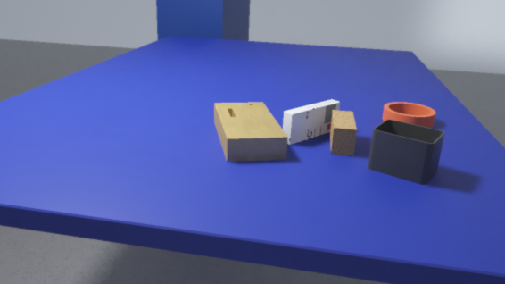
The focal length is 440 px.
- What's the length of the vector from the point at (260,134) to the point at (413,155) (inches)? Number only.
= 8.3
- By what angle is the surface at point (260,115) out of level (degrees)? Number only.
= 0
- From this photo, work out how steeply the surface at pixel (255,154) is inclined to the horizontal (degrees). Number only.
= 90
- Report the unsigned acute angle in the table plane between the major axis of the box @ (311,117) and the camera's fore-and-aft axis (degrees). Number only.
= 48
